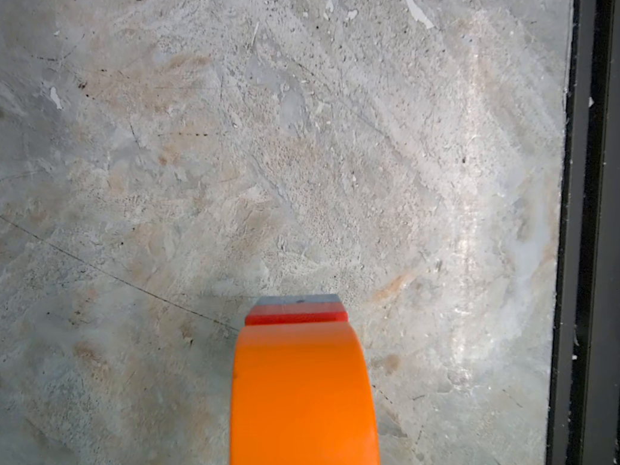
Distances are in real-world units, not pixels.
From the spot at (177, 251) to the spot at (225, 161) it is 5.5 centimeters.
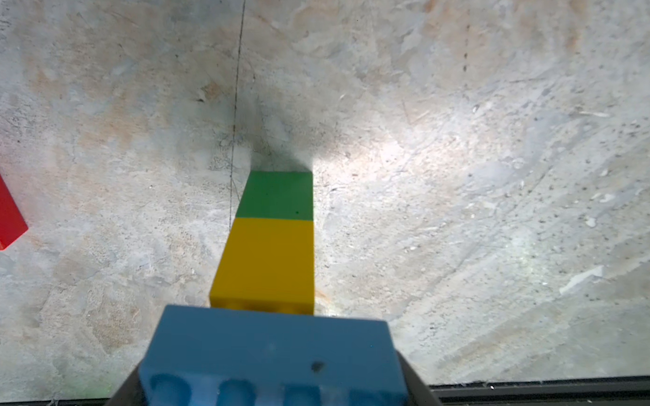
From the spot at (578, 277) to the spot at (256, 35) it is 19.9 centimeters.
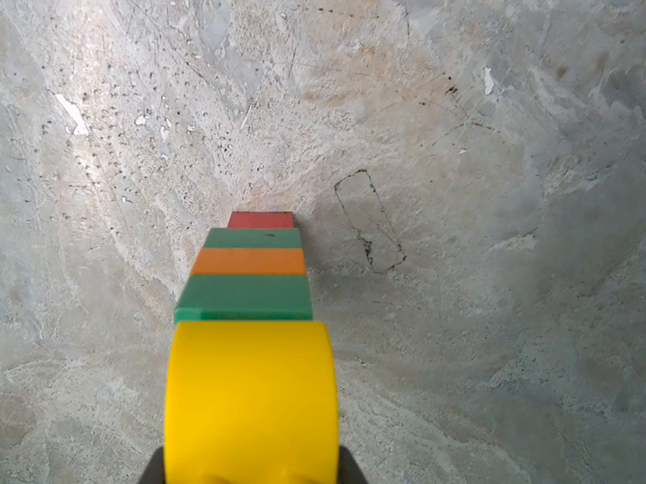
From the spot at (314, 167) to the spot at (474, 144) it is 7.9 centimeters.
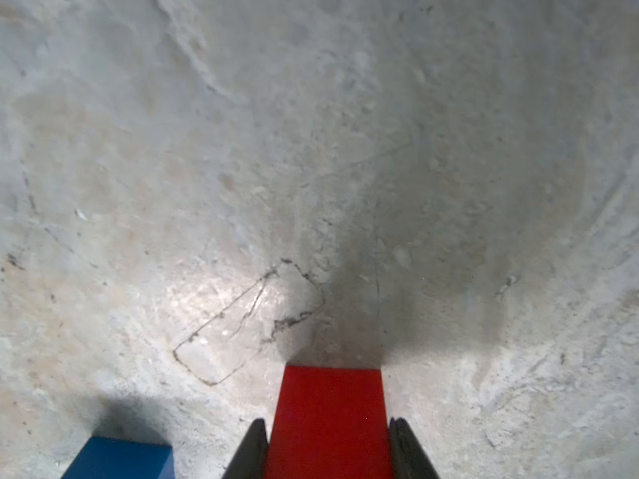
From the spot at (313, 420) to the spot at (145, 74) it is 9.4 centimeters.
